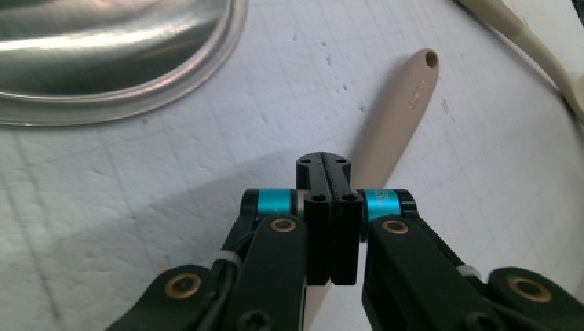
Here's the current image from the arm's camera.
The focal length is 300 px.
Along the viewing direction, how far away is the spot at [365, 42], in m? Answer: 0.173
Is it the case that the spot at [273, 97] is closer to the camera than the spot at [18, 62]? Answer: No.
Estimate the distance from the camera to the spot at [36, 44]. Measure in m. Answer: 0.090
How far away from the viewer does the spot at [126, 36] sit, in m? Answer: 0.104
